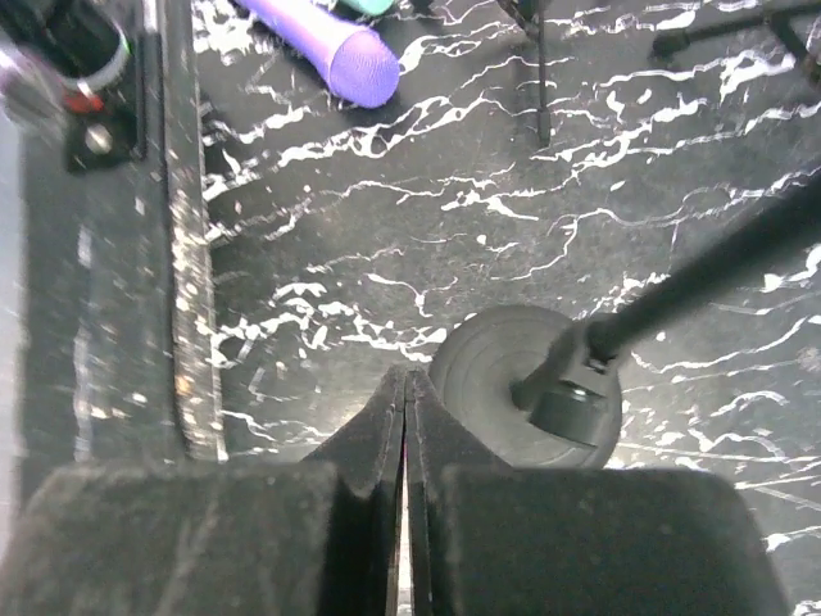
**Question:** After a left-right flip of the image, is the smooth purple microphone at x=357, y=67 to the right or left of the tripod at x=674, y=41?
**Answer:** right

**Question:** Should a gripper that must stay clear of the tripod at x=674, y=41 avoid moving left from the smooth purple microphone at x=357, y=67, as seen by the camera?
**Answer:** no

